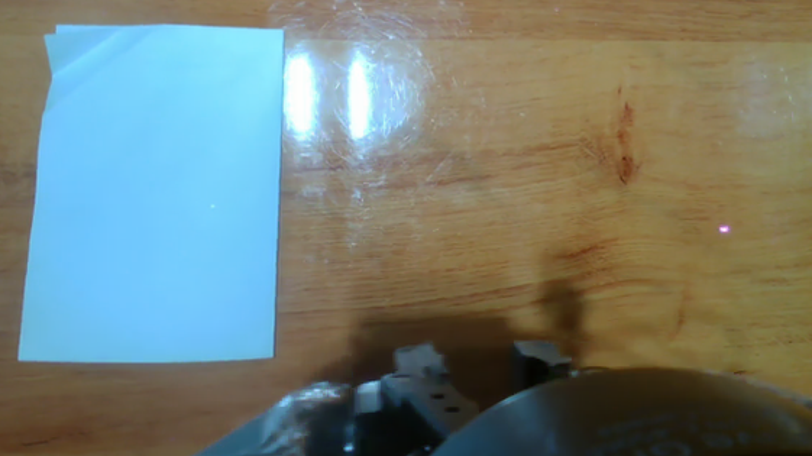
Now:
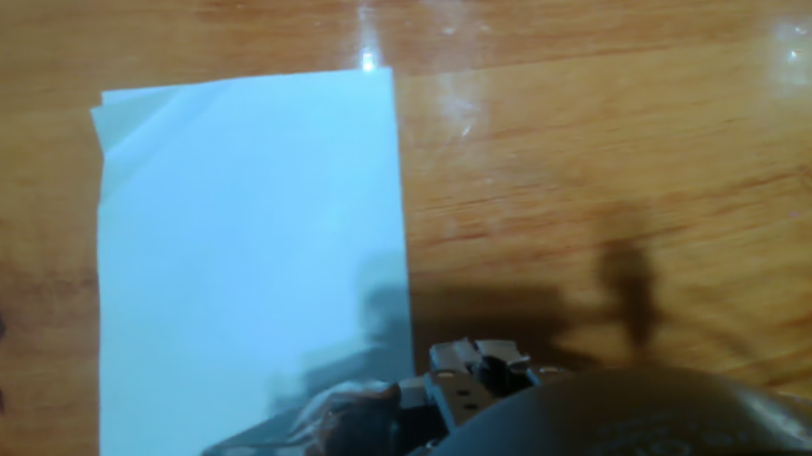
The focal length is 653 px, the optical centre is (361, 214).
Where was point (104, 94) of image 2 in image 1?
[58, 27]
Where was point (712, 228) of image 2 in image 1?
[513, 178]
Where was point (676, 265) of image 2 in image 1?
[484, 204]
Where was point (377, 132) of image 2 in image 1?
[268, 80]
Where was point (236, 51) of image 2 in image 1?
[164, 5]
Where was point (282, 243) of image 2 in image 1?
[186, 158]
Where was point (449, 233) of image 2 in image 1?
[316, 164]
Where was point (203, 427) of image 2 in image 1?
[109, 295]
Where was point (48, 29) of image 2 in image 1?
out of view
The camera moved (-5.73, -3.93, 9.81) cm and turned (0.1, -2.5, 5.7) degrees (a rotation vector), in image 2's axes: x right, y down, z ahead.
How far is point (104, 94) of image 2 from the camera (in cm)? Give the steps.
Match in image 1: (58, 27)
Lens distortion: small
Corrected for the turn = (58, 27) rotated by (-0.1, 2.5, -5.7) degrees = (76, 61)
Disparity in y = 61 − 94 = -33 px
Pixels from centre = 61 − 214 = -153 px
Depth = (focal length × move down − pixels from centre × move ahead) ÷ disparity = (653 × (-3.93) − (-153) × 9.81) ÷ (-33) = (-2566.29 − (-1500.93)) ÷ (-33) = -1065.36 ÷ (-33) = 32.3 cm
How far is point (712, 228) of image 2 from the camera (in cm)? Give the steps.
Match in image 1: (513, 178)
Lens distortion: small
Corrected for the turn = (513, 178) rotated by (-0.1, 2.5, -5.7) degrees = (539, 162)
Disparity in x = 539 − 712 = -173 px
Pixels from centre = 539 − 361 = 178 px
Depth = (focal length × move right − pixels from centre × move ahead) ÷ disparity = (653 × (-5.73) − 178 × 9.81) ÷ (-173) = (-3741.69 − 1746.18) ÷ (-173) = -5487.87 ÷ (-173) = 31.7 cm
